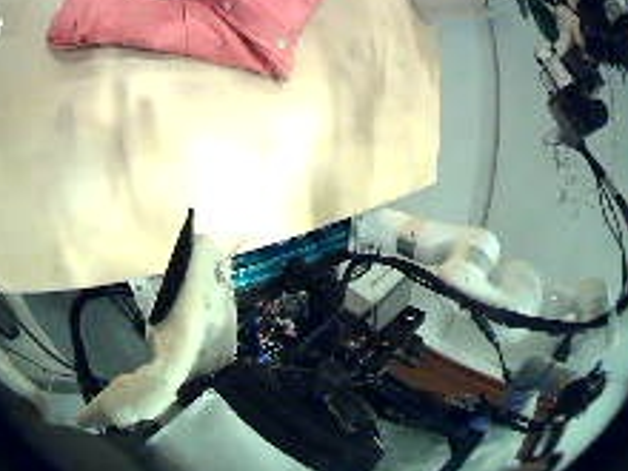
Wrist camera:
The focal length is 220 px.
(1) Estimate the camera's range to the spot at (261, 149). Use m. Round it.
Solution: 0.28 meters from the camera.
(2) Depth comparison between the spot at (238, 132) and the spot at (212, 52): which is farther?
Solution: It would be the spot at (238, 132).
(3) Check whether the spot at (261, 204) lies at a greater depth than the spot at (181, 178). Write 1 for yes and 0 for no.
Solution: 1
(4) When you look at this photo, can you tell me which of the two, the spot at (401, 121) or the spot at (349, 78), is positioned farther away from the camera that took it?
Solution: The spot at (401, 121) is further.
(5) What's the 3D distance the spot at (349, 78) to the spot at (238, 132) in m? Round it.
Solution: Best guess: 0.24 meters.
